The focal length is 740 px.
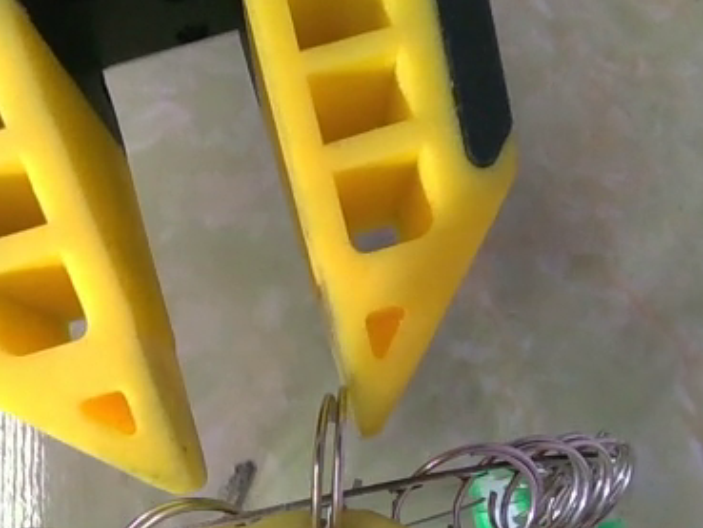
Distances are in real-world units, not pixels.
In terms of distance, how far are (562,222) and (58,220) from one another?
0.900 feet

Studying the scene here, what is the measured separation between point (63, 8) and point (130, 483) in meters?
0.192

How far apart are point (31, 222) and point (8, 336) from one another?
0.048 feet

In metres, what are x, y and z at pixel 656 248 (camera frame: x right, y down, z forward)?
(0.130, -0.007, 0.323)

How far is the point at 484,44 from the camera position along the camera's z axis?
0.274 ft

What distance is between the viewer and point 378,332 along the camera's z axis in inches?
3.51

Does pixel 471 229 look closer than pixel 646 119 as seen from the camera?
Yes

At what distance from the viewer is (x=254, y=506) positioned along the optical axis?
26.0 cm

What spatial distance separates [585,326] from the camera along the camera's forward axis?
303mm

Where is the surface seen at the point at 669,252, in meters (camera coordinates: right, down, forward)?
(0.135, -0.005, 0.322)

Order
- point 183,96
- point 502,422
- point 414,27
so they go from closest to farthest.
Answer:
point 414,27 → point 502,422 → point 183,96

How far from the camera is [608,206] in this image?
33.0 cm

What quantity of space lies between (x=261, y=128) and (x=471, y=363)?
13.8cm

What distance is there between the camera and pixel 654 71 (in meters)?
0.368

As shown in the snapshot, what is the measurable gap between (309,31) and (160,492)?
21.0cm

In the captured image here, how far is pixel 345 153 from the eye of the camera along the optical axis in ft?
0.270

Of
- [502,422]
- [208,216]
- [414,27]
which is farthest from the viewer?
[208,216]

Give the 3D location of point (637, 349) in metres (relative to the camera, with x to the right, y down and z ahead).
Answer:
(0.113, 0.034, 0.301)

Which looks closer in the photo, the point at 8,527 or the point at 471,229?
the point at 471,229

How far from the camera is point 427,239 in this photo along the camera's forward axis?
0.086 m

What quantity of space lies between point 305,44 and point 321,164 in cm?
2.0

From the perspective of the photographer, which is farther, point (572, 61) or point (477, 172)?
point (572, 61)

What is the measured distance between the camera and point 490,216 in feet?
0.288
